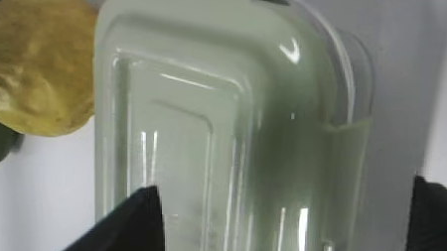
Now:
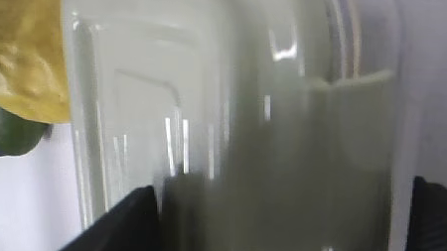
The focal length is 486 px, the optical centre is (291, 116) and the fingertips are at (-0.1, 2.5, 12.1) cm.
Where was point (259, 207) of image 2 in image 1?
[278, 210]
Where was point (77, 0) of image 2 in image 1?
[119, 42]
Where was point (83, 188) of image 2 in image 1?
[107, 191]
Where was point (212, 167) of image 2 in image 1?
[240, 182]
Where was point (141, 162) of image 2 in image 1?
[170, 173]
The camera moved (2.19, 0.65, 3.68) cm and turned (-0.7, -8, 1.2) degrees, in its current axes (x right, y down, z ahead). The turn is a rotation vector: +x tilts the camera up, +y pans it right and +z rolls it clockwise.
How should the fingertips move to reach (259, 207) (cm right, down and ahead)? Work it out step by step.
Match in image 1: (278, 210)
Lens distortion: small
Corrected for the turn = (278, 210) rotated by (0.7, 8, -1.2) degrees = (348, 204)
Parallax in x = 348 - 259 = 89 px
Pixels from centre = 348 - 291 = 57 px
Depth = (focal length · move right - pixels from centre · move ahead) / parallax = (486 · 2.19 - 57 · 3.68) / 89 = (1064.34 - 209.76) / 89 = 854.58 / 89 = 9.6 cm
Right of the camera = (x - centre x) · depth / focal length = (259 - 291) · 9.6 / 486 = -0.6 cm
Down from the camera = (y - centre y) · depth / focal length = (207 - 116) · 9.6 / 486 = 1.8 cm
Offset = (right, down, depth) - fingertips = (-0.6, 1.8, 9.6) - (-0.1, 2.5, 12.1) = (-0.5, -0.7, -2.5) cm
Between the fingers? maybe
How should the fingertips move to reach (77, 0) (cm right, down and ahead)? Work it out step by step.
Match in image 1: (119, 42)
Lens distortion: small
Corrected for the turn = (119, 42) rotated by (0.7, 8, -1.2) degrees = (190, 42)
Parallax in x = 190 - 77 = 113 px
Pixels from centre = 190 - 291 = -101 px
Depth = (focal length · move right - pixels from centre · move ahead) / parallax = (486 · 2.19 - (-101) · 3.68) / 113 = (1064.34 - (-371.68)) / 113 = 1436.02 / 113 = 12.7 cm
Right of the camera = (x - centre x) · depth / focal length = (77 - 291) · 12.7 / 486 = -5.6 cm
Down from the camera = (y - centre y) · depth / focal length = (0 - 116) · 12.7 / 486 = -3.0 cm
Offset = (right, down, depth) - fingertips = (-5.6, -3.0, 12.7) - (-0.1, 2.5, 12.1) = (-5.5, -5.5, 0.6) cm
Between the fingers? no
